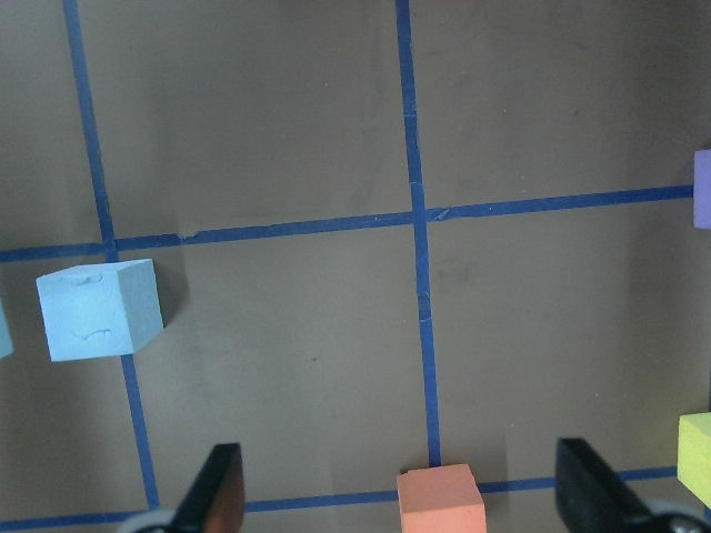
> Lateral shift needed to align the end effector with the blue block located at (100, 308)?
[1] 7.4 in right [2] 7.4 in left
[2]
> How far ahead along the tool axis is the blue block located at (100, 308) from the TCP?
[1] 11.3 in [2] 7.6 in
[2]
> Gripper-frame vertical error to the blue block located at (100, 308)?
0.3 in up
